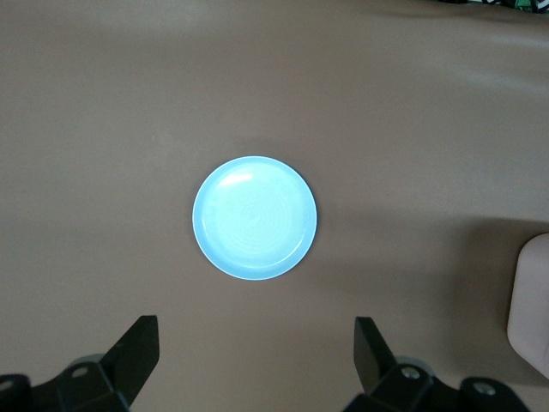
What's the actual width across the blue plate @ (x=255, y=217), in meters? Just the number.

0.187

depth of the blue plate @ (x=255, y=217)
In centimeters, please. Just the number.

51.0

